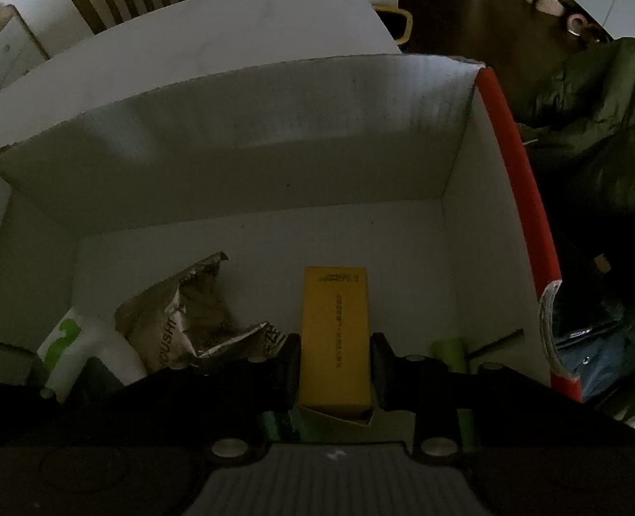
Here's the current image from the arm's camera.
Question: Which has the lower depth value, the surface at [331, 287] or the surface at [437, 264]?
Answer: The surface at [331, 287].

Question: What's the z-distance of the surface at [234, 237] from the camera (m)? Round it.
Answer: 0.21 meters.

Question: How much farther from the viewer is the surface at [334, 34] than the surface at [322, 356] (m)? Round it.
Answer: 0.16 meters.

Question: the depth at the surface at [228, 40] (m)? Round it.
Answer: 0.30 meters.

